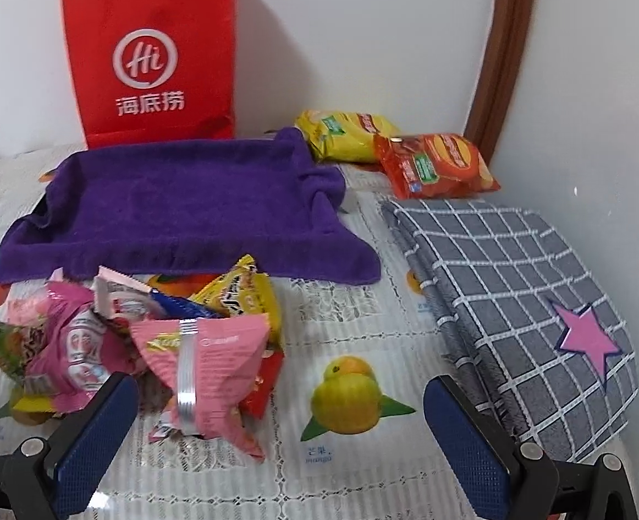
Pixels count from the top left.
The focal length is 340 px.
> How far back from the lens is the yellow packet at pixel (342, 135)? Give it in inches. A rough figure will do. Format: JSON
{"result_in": 18}
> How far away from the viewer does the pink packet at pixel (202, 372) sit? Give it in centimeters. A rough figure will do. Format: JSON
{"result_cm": 16}
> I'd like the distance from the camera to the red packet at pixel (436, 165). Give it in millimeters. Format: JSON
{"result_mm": 436}
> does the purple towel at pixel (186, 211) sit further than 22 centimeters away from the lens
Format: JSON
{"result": true}
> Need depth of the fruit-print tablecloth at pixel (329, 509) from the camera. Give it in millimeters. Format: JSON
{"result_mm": 169}
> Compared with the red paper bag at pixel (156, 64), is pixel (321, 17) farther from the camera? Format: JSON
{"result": true}
